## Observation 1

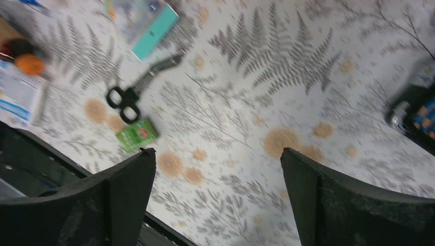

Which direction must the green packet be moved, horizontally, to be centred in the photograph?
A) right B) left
A
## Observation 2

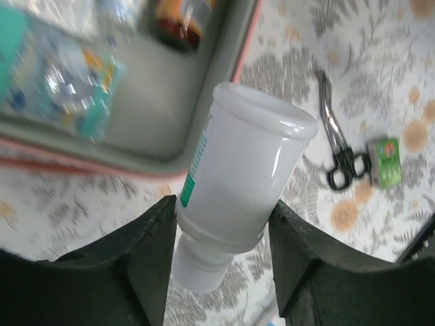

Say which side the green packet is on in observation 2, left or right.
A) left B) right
B
